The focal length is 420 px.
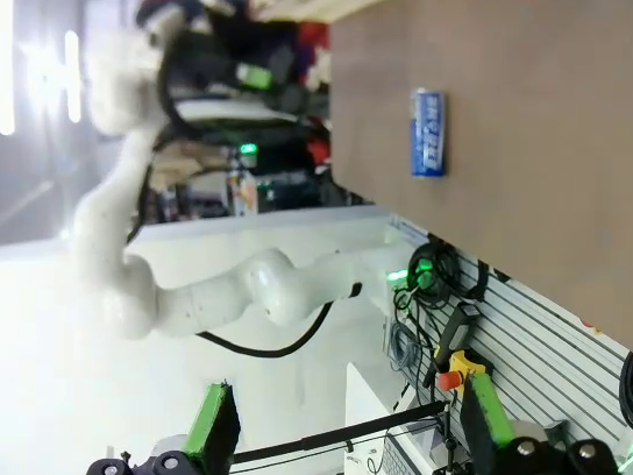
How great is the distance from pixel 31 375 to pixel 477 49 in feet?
6.347

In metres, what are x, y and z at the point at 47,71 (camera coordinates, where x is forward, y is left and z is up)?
(1.955, 1.543, 0.956)

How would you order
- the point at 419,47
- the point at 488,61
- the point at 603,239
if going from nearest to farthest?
1. the point at 603,239
2. the point at 488,61
3. the point at 419,47

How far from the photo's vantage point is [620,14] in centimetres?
28.8

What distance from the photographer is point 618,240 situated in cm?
33.9

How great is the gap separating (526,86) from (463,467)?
65.8 cm

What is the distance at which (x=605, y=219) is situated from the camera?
353mm

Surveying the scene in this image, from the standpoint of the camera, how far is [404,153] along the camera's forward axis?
0.712 metres

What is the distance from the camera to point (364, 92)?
80.7cm

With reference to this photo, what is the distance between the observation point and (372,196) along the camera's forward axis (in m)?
0.831

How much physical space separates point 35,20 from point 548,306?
108.02 inches

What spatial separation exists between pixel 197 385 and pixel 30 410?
0.836m

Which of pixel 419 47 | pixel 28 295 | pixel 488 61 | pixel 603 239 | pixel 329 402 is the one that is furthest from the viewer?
pixel 329 402

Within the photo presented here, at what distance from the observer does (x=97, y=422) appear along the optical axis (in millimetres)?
1589

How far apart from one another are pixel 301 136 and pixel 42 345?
1365mm

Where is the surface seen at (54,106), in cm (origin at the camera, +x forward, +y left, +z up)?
(200.9, 148.9, 75.1)

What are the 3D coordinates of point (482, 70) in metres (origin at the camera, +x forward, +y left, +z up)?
(0.500, -0.215, 0.223)

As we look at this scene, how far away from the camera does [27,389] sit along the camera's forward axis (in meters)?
1.484

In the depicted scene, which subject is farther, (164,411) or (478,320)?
(164,411)

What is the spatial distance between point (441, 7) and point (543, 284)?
1.384 feet

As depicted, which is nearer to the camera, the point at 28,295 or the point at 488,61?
the point at 488,61

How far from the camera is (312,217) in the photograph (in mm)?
1594

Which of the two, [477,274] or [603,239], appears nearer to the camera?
[603,239]
